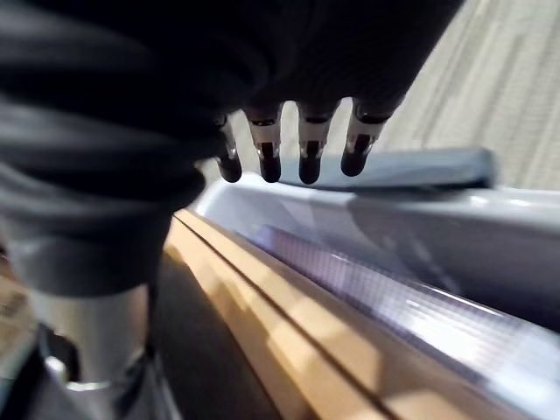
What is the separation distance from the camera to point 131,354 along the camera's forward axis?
7.4cm

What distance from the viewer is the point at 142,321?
7.2 centimetres

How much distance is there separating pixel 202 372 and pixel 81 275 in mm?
53

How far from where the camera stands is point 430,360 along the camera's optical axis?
99 millimetres

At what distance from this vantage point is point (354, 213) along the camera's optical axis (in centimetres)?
18.8

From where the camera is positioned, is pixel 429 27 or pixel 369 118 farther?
pixel 369 118

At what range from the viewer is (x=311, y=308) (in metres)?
0.108

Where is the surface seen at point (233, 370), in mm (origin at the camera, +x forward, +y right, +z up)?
(94, -11, -50)

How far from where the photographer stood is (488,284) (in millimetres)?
164

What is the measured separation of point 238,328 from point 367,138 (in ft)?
0.332

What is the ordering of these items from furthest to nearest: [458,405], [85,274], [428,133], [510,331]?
[428,133], [510,331], [458,405], [85,274]

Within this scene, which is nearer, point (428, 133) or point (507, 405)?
point (507, 405)

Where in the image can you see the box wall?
(419, 263)

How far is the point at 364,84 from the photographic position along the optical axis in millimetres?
81

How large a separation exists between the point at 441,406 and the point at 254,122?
123 millimetres

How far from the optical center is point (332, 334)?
0.096 metres

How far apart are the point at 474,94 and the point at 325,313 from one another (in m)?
0.788

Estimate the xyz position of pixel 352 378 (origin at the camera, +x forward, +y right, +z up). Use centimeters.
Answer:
(8.2, 2.5, -4.6)
